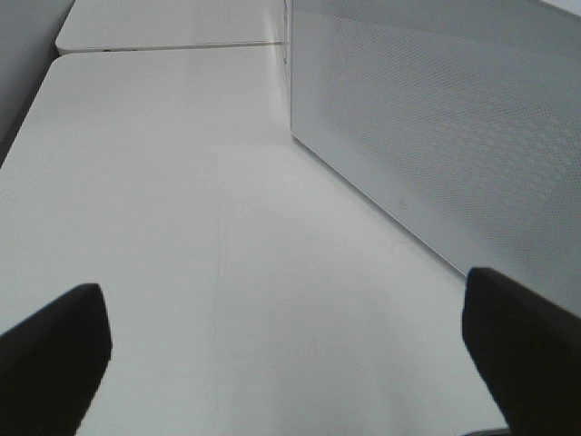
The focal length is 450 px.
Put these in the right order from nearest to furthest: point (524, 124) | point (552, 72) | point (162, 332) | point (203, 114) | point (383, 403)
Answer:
point (552, 72) < point (524, 124) < point (383, 403) < point (162, 332) < point (203, 114)

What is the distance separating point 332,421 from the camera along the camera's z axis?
334 millimetres

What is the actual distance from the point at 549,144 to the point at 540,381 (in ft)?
0.781

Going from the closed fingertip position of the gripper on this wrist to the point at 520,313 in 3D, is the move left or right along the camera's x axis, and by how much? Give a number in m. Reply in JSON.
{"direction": "right", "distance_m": 0.049}

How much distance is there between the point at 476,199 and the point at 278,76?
37.3 cm

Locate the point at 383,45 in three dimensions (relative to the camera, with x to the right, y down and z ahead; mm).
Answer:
(76, -122, 362)

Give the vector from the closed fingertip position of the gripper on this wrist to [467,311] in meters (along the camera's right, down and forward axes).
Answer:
(0.048, -0.002, 0.000)

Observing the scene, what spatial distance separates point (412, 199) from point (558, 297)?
0.460ft

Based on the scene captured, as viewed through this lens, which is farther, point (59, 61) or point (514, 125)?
point (59, 61)

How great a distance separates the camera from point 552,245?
318 mm

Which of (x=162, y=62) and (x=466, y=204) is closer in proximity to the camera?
(x=466, y=204)

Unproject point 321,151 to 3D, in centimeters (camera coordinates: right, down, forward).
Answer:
(3.8, -5.3, 50.9)

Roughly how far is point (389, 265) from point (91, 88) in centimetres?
47.8

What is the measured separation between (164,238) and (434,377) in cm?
27.7

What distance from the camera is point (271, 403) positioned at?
34.4 cm

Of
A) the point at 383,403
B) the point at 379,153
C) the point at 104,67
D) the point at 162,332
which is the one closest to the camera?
the point at 383,403

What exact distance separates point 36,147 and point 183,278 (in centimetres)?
28.0

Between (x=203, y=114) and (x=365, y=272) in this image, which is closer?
(x=365, y=272)

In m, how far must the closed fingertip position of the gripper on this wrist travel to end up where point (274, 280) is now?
0.300

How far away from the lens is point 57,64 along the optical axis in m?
0.674

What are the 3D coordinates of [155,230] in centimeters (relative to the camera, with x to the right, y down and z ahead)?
(-13.6, 3.3, 45.9)

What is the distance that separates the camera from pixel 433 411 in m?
0.338

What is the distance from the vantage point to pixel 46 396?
0.303 feet

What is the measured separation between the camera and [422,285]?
41.0 cm

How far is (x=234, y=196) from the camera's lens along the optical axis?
48.9 cm

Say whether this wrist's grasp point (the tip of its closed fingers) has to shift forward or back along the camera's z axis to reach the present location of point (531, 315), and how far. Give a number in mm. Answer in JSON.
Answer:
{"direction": "back", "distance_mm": 28}

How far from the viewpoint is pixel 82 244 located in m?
0.449
